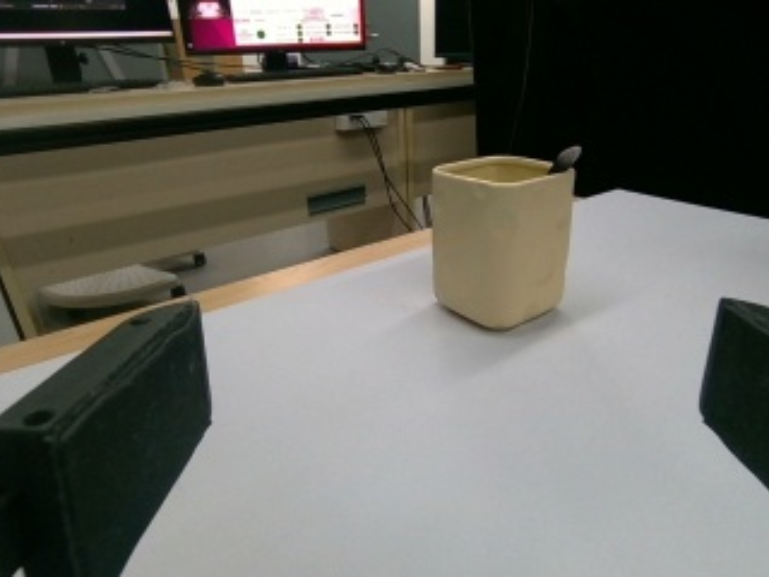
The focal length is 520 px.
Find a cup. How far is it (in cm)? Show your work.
Pixel: (501, 236)
Endpoints: (433, 239), (568, 239)
Span in pixels = 568 − 433 = 135 px
Actual span ≈ 9.6 cm
Depth = focal length × actual span / span in pixels = 520 × 9.6 / 135 = 37.0 cm
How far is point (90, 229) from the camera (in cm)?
129.8
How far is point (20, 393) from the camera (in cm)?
33.2
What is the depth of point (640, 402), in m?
0.299
